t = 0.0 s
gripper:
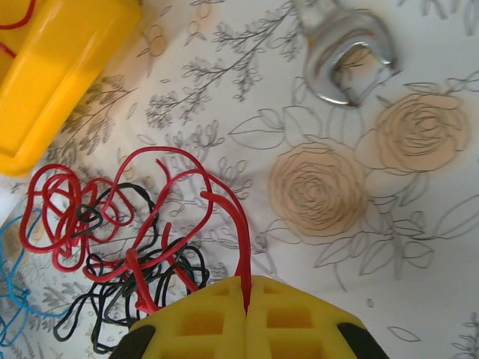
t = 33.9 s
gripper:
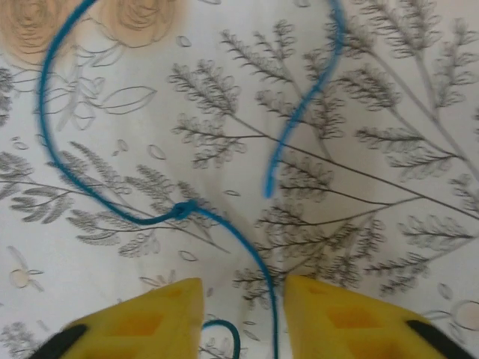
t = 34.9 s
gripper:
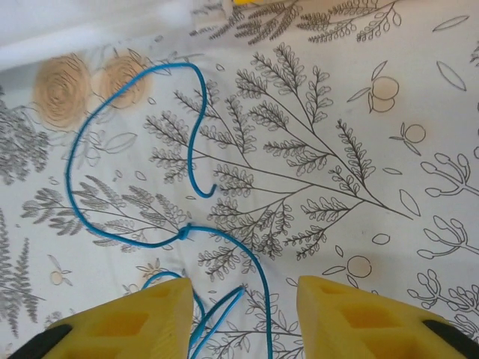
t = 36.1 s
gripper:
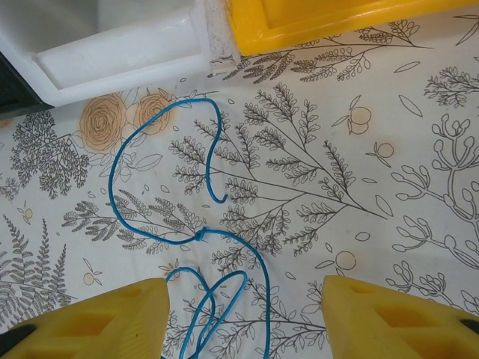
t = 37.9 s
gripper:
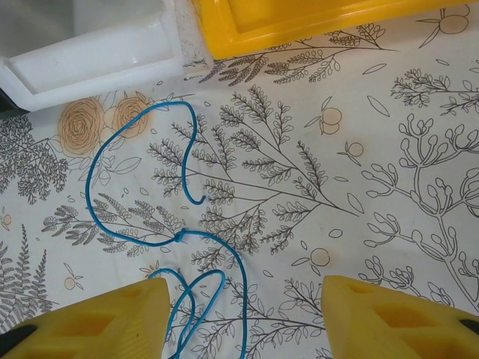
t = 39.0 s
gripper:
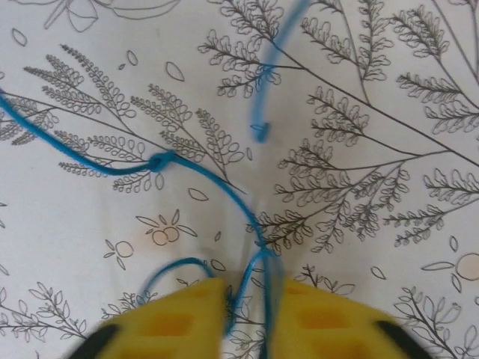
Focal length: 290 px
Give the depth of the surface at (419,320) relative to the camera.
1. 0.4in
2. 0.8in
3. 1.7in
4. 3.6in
4.
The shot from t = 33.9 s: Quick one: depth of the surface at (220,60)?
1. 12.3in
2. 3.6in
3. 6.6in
2.
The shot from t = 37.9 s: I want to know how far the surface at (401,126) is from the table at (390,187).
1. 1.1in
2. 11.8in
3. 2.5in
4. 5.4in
1.
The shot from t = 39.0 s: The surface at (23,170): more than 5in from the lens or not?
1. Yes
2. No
2.
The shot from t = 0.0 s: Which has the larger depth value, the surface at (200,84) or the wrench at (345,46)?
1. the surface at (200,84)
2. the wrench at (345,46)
1.
